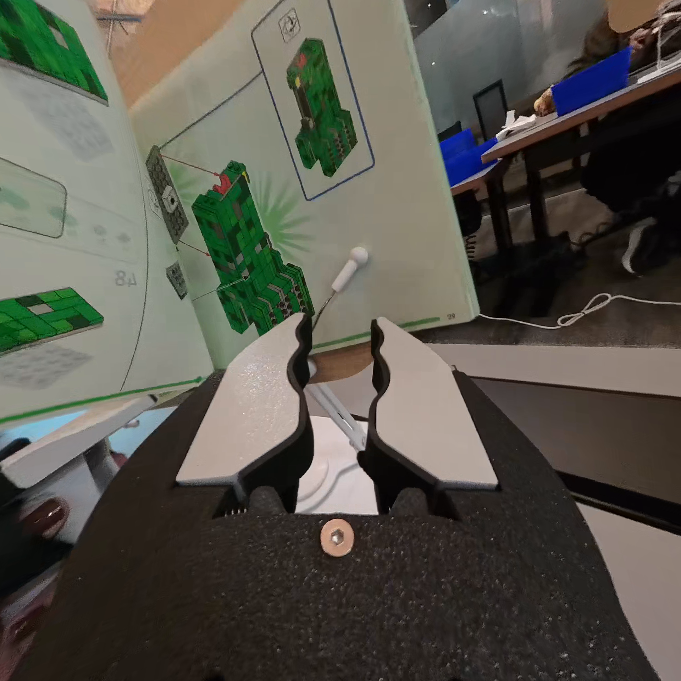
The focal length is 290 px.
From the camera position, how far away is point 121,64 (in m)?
0.175

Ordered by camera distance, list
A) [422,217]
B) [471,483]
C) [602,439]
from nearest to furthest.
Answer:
[471,483] < [422,217] < [602,439]

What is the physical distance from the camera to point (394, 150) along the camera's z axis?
0.131 meters

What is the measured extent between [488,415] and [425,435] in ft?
0.066

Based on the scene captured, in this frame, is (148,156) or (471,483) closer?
(471,483)

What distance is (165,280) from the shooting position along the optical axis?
0.605 feet

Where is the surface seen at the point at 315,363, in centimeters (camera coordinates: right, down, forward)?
(-1.6, 1.5, 18.5)

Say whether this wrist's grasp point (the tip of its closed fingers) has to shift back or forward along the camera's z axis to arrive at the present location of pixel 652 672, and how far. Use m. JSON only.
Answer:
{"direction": "back", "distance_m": 0.103}

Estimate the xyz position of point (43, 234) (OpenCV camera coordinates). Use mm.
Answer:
(-140, -50, 135)

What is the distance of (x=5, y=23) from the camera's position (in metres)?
0.129

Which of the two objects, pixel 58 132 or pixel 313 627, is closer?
pixel 313 627

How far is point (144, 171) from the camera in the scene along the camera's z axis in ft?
0.596

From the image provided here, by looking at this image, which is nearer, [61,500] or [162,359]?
[61,500]

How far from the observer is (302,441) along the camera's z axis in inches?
2.80

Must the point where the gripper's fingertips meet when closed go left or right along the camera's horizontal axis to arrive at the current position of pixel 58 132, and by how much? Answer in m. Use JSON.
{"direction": "left", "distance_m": 0.142}

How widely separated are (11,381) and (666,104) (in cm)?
151.4

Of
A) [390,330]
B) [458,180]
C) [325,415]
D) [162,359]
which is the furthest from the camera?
[458,180]

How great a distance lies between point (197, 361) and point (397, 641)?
0.192 meters

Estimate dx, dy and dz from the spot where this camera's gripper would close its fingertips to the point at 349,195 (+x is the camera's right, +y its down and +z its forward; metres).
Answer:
(0.004, -0.063, 0.001)

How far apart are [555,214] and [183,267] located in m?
3.208

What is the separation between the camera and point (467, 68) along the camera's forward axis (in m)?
2.683

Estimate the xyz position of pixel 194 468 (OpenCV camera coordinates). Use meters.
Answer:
(-0.033, 0.029, 0.064)

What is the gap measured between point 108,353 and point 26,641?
13.5cm

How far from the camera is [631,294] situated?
132.5 centimetres

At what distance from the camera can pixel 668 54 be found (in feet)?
2.847

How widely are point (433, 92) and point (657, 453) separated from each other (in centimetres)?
382.3

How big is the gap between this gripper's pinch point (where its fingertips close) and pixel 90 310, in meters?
0.128
